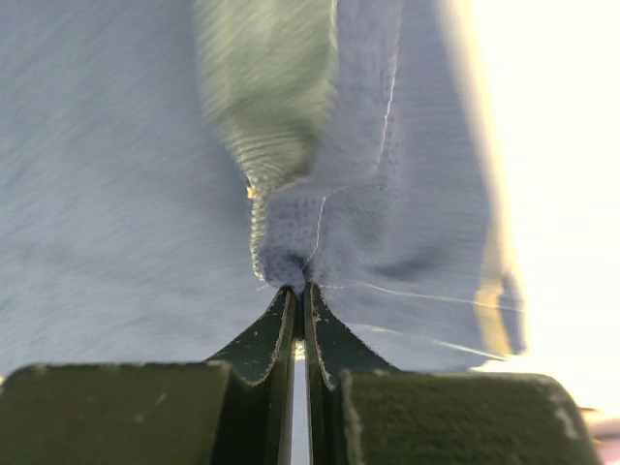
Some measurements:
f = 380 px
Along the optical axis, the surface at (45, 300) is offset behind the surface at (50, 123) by 3.6 cm.
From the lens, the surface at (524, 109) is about 14.2 cm away.
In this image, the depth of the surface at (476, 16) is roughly 12.1 cm.
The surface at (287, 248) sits 14.5 cm from the camera.
